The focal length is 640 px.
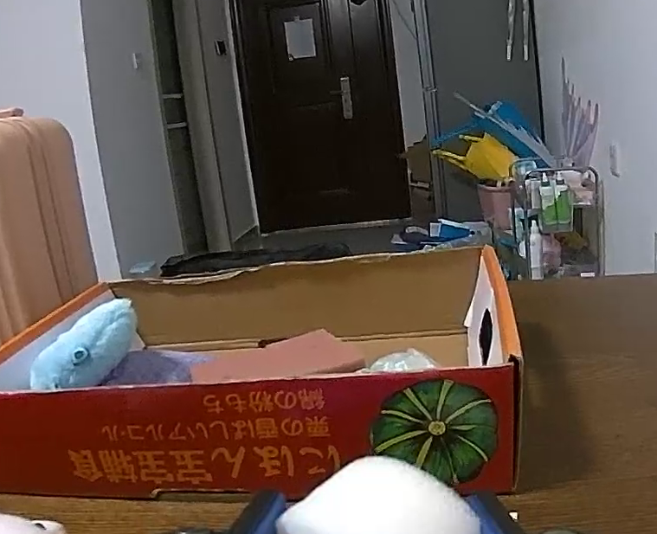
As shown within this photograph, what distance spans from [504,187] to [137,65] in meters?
1.99

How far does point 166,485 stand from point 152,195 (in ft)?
10.49

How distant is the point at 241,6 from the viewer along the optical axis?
4666mm

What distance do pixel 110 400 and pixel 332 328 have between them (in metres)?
0.24

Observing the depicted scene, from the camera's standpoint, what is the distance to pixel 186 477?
317 millimetres

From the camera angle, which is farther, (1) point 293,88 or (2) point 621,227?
(1) point 293,88

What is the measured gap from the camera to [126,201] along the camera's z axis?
3.05m

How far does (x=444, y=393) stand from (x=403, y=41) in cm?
469.9

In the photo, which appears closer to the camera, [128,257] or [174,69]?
[128,257]

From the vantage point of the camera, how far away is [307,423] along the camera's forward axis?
295 millimetres

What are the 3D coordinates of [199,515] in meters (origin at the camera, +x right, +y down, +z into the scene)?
(-0.068, 0.125, 0.308)

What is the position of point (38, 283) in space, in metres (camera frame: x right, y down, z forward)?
(-0.280, 0.009, 0.580)

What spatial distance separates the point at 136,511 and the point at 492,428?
0.19 metres

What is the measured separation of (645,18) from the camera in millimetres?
1333

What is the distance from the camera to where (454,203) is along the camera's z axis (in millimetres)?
3055

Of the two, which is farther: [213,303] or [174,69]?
[174,69]

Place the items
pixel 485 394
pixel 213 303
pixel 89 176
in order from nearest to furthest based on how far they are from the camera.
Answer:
1. pixel 485 394
2. pixel 213 303
3. pixel 89 176

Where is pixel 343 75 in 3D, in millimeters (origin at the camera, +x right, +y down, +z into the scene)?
(94, -1447, 4728)

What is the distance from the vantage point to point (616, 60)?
1622 millimetres

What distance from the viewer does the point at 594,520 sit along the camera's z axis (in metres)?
0.26

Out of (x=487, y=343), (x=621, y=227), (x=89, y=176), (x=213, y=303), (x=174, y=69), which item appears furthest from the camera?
(x=174, y=69)

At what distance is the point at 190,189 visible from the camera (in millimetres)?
4070

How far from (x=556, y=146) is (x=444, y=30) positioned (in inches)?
30.83
